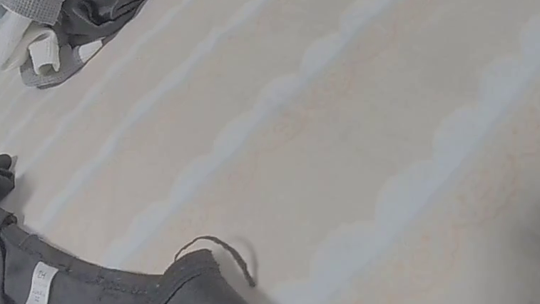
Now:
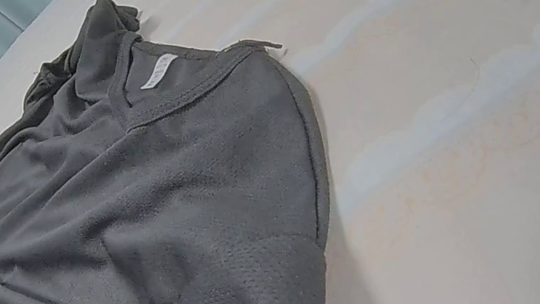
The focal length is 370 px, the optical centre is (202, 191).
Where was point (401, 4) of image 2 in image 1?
[362, 278]
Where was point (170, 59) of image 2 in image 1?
[50, 275]
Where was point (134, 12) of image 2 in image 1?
[6, 162]
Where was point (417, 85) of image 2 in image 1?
out of view
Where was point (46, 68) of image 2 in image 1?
out of view
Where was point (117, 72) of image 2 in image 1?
out of view
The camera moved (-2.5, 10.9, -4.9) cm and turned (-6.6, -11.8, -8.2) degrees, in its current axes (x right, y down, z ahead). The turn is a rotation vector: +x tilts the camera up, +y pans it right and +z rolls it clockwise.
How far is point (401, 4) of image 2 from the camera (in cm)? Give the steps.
Same point in image 1: (362, 278)
Lens distortion: too large to triangulate
Estimated depth ≈ 14.7 cm
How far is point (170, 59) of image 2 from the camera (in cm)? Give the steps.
Same point in image 1: (50, 275)
Lens distortion: too large to triangulate
Estimated depth ≈ 25.3 cm
